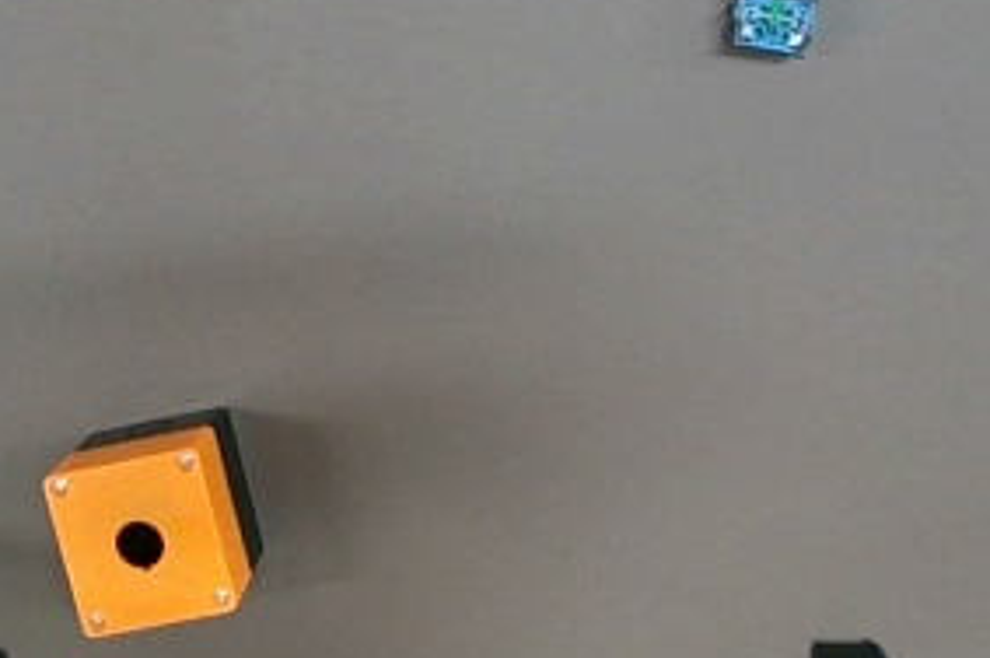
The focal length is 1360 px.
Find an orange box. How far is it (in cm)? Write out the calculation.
Position in the image: (155, 523)
Edges: (131, 428), (179, 622)
Span in pixels = √((179 - 131)² + (622 - 428)²) = 200 px
Real span ≈ 8.9 cm
Distance from the camera = focal length · real span / span in pixels = 1360 · 8.9 / 200 = 60.5 cm
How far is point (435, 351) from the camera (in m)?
0.644
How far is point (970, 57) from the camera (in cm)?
61.7
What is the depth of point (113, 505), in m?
0.594
